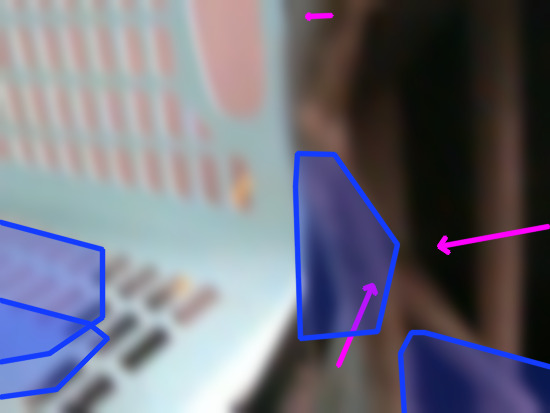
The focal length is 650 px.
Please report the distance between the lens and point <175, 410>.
21.0cm
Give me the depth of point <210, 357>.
22.7cm
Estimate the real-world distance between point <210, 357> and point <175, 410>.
2.3cm
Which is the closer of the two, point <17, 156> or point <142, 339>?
point <142, 339>
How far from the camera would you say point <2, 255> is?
29.0cm
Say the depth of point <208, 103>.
25.9cm
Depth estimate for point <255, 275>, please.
26.0cm
